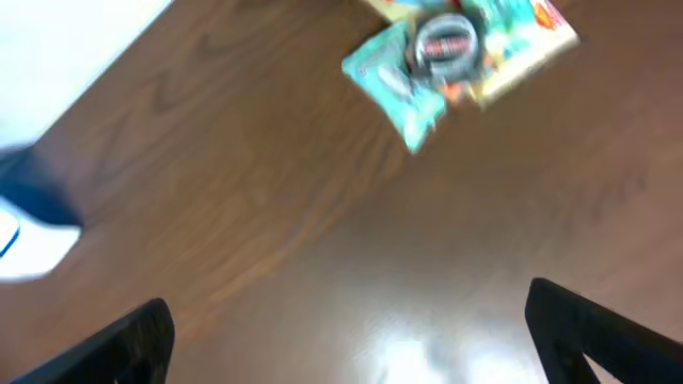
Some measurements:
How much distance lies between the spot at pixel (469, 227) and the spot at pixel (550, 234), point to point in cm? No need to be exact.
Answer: 8
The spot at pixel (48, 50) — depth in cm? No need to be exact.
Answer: 39
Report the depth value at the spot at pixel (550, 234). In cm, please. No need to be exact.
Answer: 37
